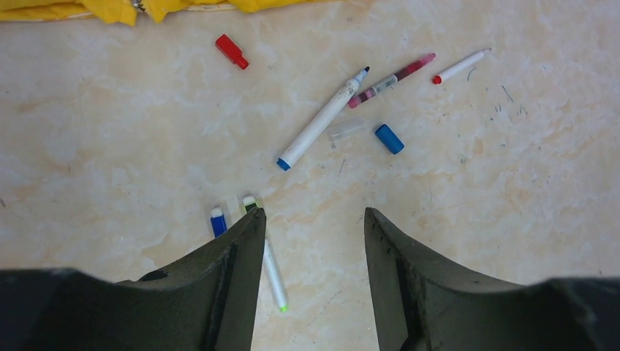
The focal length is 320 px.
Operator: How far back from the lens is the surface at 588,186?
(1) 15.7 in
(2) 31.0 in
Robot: (1)
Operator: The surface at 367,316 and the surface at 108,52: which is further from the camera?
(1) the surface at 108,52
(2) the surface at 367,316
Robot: (2)
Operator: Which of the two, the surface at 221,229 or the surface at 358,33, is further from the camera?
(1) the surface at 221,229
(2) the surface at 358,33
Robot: (2)
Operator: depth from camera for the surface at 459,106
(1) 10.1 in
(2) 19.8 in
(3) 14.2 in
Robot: (3)
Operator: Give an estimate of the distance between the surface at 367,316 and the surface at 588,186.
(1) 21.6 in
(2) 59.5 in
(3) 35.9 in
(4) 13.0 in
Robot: (4)
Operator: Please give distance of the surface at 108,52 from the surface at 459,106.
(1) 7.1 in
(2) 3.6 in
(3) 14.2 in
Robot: (3)
